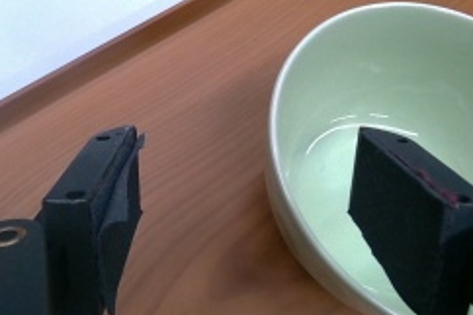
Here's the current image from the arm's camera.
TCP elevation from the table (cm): 7.7
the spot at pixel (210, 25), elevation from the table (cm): 0.0
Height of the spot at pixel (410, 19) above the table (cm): 6.4
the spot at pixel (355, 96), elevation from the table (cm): 2.6
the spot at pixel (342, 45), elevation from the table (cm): 5.5
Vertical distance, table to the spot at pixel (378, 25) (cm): 6.0
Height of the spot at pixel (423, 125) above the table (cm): 2.3
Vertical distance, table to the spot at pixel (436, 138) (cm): 2.2
